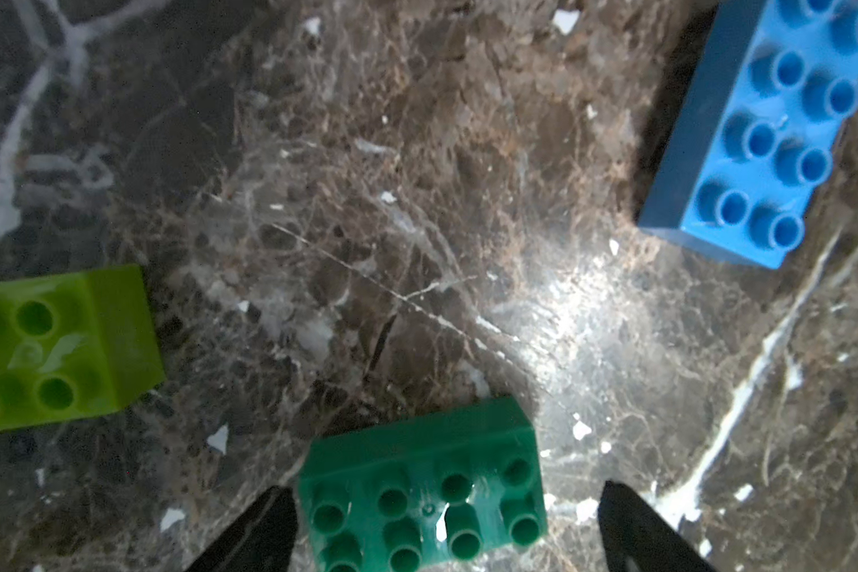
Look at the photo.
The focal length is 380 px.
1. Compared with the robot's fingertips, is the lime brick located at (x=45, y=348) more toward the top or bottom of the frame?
top
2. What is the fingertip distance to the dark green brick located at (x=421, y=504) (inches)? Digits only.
0.4
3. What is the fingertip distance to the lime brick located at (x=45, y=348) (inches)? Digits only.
3.8
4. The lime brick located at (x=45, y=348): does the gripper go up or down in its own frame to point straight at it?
up
